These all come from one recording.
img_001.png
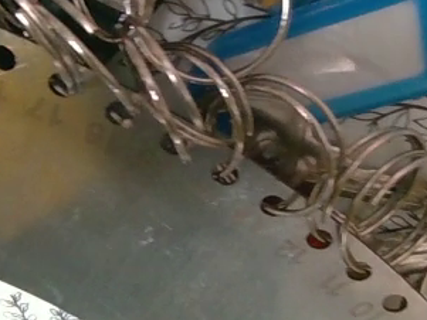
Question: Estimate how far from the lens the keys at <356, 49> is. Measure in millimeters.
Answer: 90 mm.

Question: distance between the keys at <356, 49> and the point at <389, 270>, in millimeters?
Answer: Approximately 40 mm.

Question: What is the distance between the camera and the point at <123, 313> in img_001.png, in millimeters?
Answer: That's 111 mm.

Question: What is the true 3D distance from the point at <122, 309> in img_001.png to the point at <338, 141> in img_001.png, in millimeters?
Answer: Roughly 53 mm in a straight line.

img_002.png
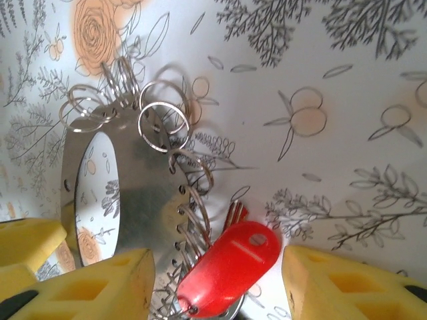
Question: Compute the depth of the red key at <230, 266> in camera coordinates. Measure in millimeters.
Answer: It's roughly 94 mm from the lens.

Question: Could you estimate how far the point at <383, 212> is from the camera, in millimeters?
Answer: Its depth is about 73 mm.

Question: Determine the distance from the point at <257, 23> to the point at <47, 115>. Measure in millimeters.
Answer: Roughly 167 mm.

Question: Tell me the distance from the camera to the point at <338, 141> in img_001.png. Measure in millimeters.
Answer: Estimated at 94 mm.

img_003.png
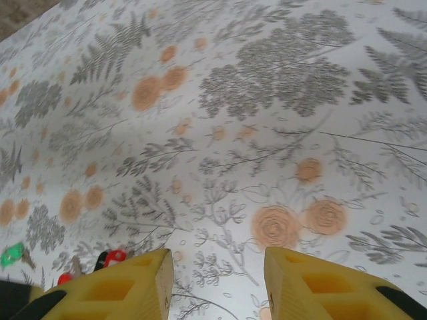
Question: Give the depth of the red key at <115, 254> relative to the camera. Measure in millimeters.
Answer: Approximately 265 mm.

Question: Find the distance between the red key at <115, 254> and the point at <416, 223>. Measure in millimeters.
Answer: Best guess: 262 mm.

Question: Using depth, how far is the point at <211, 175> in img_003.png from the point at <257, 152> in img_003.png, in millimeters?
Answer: Approximately 50 mm.

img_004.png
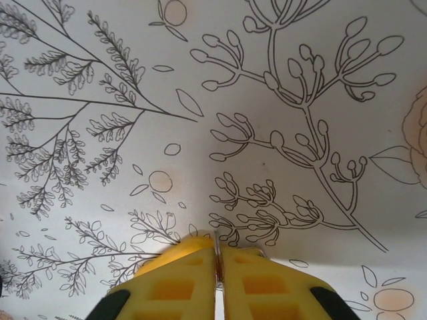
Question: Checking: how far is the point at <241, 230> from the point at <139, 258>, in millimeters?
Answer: Somewhere around 47 mm.

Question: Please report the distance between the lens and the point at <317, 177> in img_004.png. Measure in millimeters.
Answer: 82 mm from the camera.

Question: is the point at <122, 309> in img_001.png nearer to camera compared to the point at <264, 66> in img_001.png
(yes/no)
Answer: No

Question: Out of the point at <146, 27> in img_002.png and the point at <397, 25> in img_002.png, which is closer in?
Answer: The point at <397, 25> in img_002.png sits closer.

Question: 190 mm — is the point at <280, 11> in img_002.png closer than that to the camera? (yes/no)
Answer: Yes

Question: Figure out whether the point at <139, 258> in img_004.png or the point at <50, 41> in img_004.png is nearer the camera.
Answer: The point at <50, 41> in img_004.png sits closer.

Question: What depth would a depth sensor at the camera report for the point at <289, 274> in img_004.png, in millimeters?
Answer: Estimated at 69 mm.

